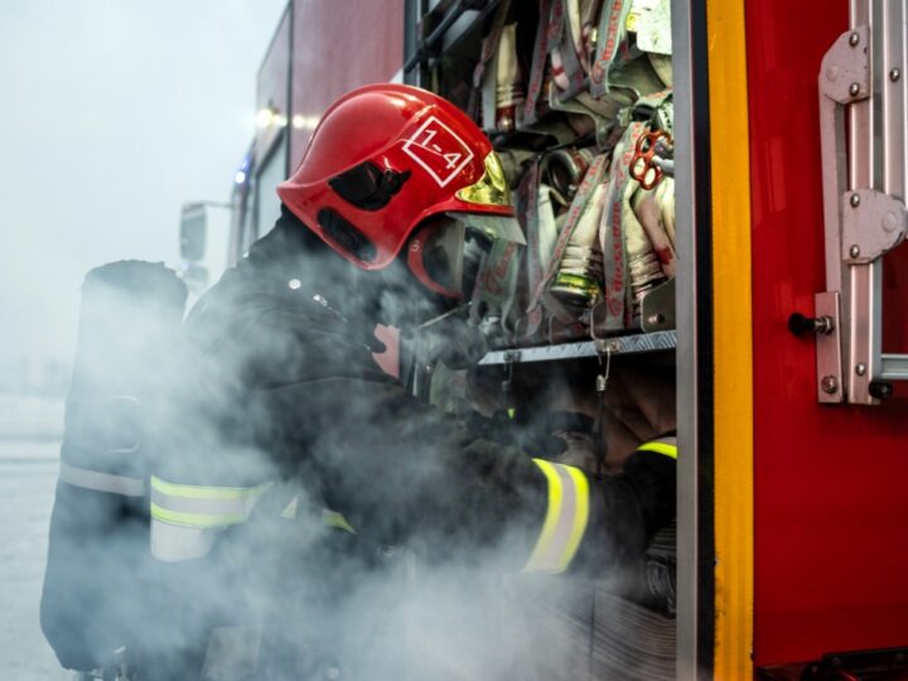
Find the distance between the red fire helmet seen at (394, 172) and the camera.
=> Roughly 1.50 metres.
Next, the distance between the firefighter seen at (332, 391) and the red fire helmet seen at (394, 172).
=> Somewhere around 0.40 metres.
Estimate how far from the lens the firefighter seen at (332, 391) is.
=> The depth is 1.24 metres.
